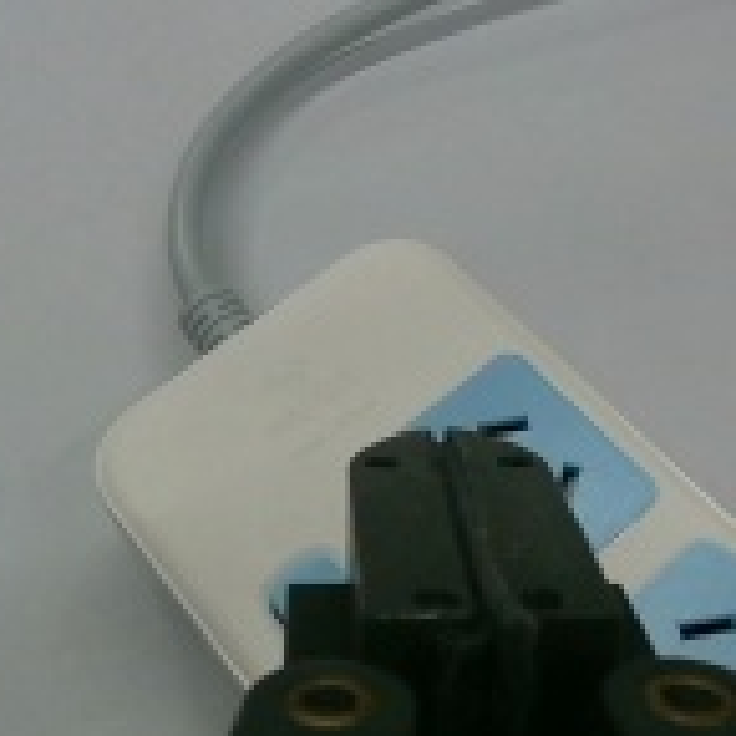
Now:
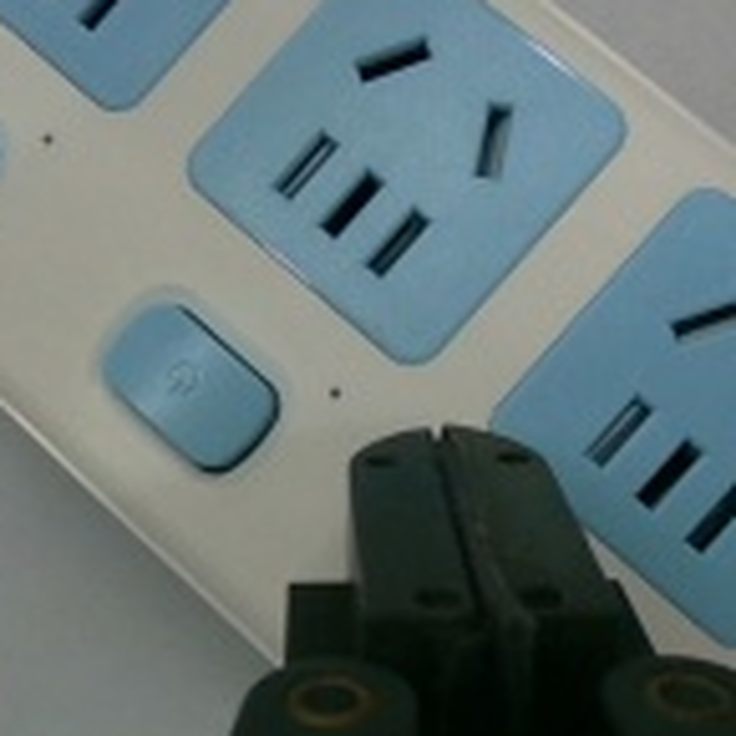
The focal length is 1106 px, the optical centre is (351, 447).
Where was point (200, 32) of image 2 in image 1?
hidden
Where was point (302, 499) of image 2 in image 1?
out of view
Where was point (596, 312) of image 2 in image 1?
out of view
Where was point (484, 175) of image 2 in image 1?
out of view
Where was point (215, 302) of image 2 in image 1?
out of view
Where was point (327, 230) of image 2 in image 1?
out of view
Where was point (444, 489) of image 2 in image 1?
on the gripper
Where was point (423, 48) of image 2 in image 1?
[729, 621]
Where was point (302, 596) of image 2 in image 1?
on the gripper
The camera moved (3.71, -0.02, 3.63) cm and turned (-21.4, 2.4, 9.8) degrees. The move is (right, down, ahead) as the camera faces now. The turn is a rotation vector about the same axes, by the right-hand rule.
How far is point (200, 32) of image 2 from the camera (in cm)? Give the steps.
Match in image 1: hidden, so can't triangulate
Estimated depth: about 11.8 cm
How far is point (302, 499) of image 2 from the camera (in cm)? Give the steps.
Match in image 1: out of view, so can't triangulate
Estimated depth: about 11.3 cm
